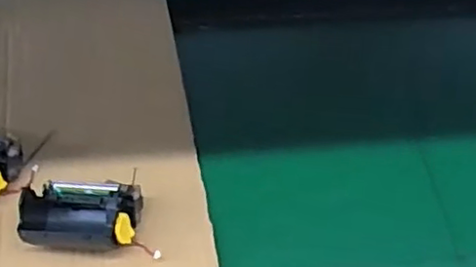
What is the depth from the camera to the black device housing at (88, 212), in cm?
42.2
